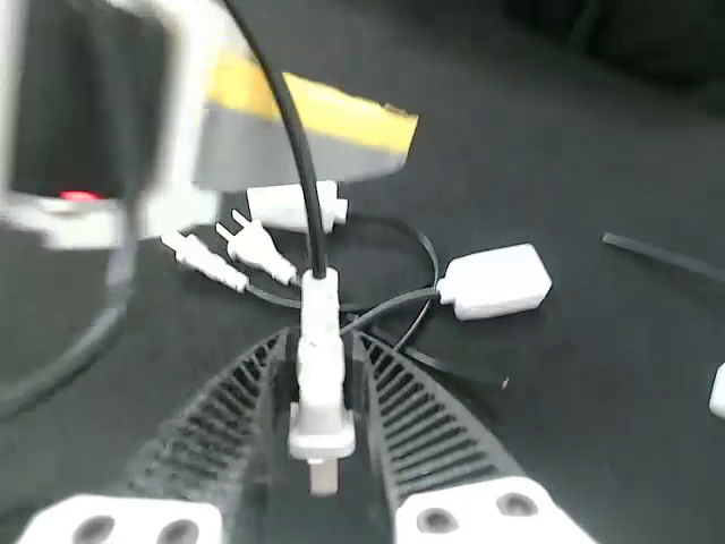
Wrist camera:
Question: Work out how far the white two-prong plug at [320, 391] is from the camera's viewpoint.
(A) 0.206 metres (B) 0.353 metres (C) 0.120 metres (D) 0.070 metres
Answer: C

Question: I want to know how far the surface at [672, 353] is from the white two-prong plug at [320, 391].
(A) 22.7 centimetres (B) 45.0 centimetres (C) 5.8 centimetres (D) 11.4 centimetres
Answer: A

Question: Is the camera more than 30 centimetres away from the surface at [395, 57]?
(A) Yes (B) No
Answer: A

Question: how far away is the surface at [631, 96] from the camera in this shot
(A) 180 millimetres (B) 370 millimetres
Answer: B

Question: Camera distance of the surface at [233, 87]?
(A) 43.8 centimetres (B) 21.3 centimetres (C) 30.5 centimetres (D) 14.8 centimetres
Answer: D

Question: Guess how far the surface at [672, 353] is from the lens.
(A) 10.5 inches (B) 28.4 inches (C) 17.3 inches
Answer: A

